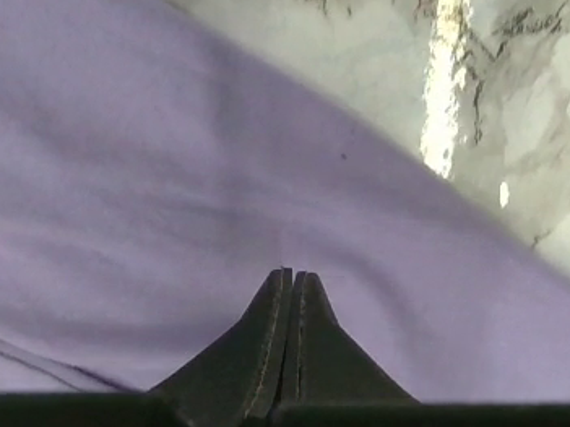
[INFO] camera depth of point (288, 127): 17.1 cm.
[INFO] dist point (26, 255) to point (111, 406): 16.7 cm.
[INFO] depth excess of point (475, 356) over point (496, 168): 2.7 cm.
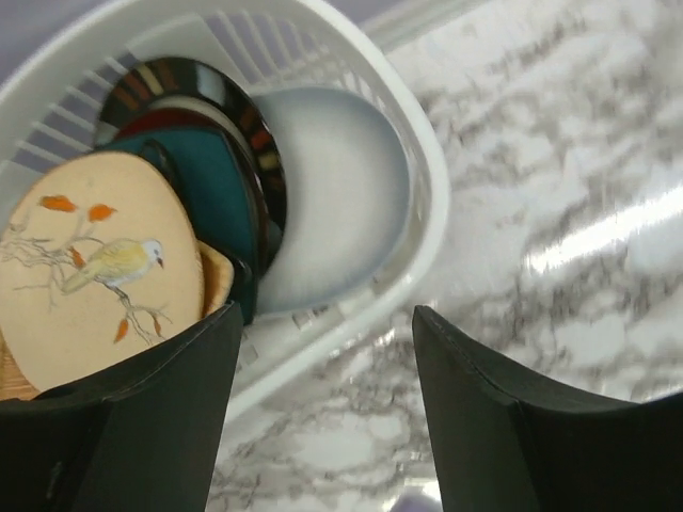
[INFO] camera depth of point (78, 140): 39.8 cm.
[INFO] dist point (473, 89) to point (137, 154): 31.8 cm.
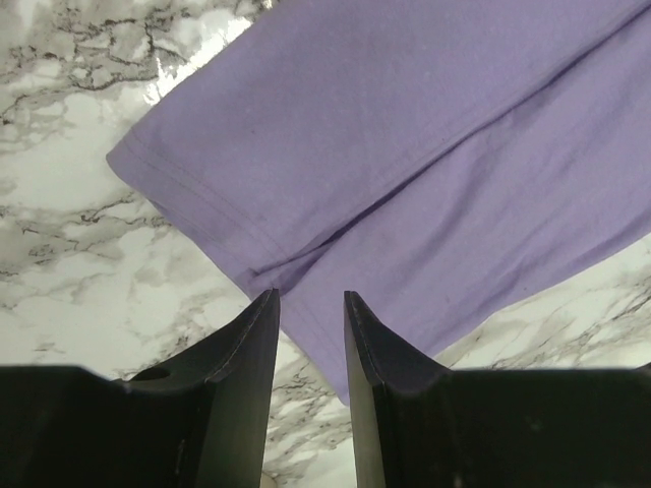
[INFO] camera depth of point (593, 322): 28.9 cm.
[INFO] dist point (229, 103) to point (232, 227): 6.4 cm.
